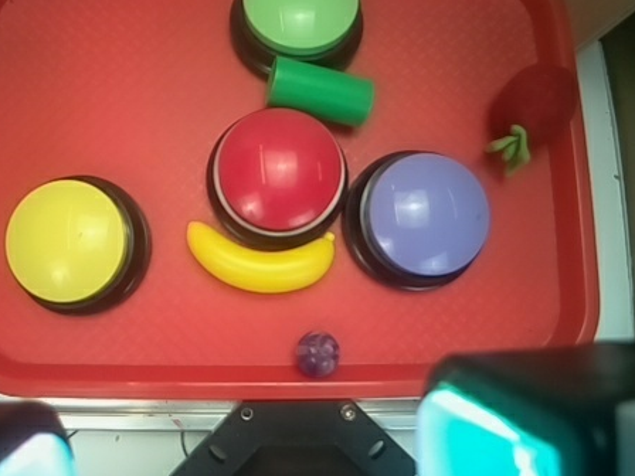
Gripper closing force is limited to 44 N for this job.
How far is the blue button seen at column 421, row 213 from me, looking through this camera? In centimetres, please.
~27.0cm
Give me the direct distance from the yellow banana seen at column 255, row 261 to the red tray seen at column 107, row 55. In centimetres, please.
~16.8cm
From this vantage point, how far off is the red tray seen at column 107, row 55? In centimetres, please.
~28.9cm
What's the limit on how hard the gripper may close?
44 N
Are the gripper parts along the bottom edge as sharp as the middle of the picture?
No, they look blurrier.
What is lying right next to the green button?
A green cylinder is lying right next to the green button.
How far is the red button seen at column 279, row 173 from me, looking through this camera? In centimetres, please.
~26.0cm
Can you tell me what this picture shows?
A robot gripper's view of a red tray holding four colored dome buttons, a toy banana, a green cylinder, a small purple ball and a dark red toy fruit or vegetable with a green stem.
